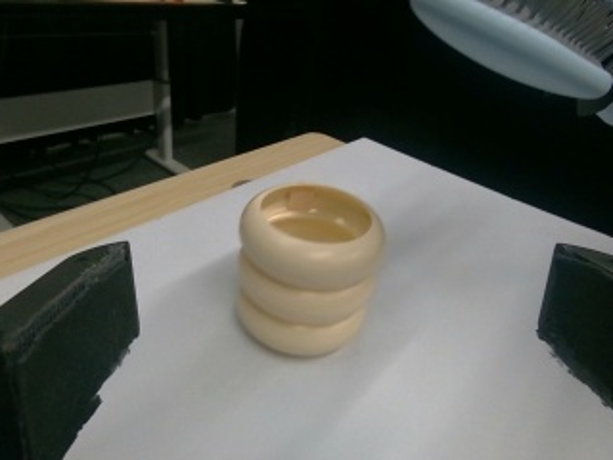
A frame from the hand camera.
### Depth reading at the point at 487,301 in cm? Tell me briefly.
About 39.1 centimeters.

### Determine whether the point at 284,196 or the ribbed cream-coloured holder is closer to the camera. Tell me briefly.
The nearer one is the ribbed cream-coloured holder.

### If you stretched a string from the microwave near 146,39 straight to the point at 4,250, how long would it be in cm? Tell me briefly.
I can't answer that: there isn't a microwave in the photo.

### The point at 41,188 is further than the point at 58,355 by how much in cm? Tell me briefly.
by 156.2 centimeters

